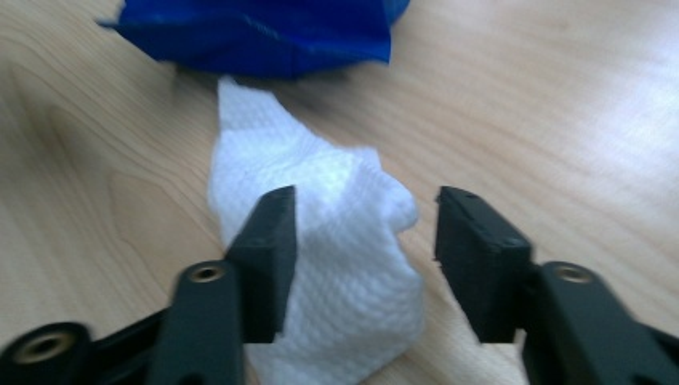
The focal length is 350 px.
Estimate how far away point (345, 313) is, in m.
0.088
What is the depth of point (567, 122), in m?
0.154
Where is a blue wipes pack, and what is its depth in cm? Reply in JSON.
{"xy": [257, 31], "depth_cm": 13.1}
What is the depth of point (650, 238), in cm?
12.3
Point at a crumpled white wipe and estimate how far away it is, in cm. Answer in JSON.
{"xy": [329, 241], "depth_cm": 9.5}
